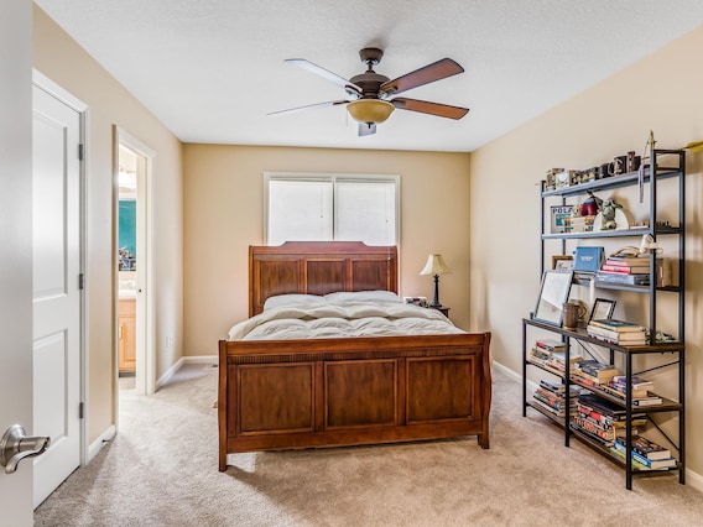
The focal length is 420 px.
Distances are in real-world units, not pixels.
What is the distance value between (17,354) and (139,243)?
131 inches

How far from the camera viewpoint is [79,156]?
2559mm

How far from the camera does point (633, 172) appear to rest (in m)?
2.52

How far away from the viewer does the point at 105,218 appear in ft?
9.59

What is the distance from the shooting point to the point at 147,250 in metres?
3.85

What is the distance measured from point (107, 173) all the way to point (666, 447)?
157 inches

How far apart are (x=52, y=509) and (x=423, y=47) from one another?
10.7 ft

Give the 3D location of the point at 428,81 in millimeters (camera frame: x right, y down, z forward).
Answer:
(429, -1013, 2339)

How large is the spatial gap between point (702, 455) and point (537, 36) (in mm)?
2514

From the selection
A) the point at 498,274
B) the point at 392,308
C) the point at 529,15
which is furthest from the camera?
the point at 498,274

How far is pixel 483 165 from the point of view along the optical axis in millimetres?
4982

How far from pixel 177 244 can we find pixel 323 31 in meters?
3.10

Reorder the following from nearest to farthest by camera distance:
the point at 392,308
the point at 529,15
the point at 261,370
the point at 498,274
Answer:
the point at 529,15
the point at 261,370
the point at 392,308
the point at 498,274

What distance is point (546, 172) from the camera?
3697 mm

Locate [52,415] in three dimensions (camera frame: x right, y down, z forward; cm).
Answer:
(-162, 82, 230)

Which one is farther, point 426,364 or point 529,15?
point 426,364

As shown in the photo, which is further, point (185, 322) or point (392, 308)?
point (185, 322)

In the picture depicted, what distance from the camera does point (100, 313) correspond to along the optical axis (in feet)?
9.36

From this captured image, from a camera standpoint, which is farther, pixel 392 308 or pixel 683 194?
pixel 392 308

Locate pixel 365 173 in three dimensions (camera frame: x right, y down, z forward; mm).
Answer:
(174, -1090, 5131)

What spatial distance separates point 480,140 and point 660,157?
7.65 ft

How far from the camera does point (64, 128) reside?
240 centimetres

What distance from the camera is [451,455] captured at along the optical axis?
271cm
